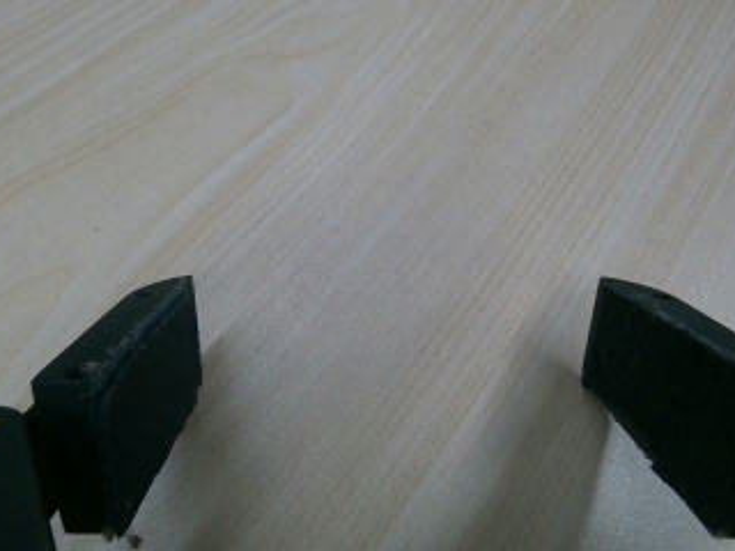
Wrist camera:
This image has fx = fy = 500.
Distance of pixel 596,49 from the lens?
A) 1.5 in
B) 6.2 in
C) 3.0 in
B)
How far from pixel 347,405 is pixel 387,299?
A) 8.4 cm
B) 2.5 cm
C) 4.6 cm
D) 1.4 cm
B)
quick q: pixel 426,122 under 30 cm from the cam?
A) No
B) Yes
B)
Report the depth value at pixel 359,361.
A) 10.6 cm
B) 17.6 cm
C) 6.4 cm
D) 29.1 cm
A)
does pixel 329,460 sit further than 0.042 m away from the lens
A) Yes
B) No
A)
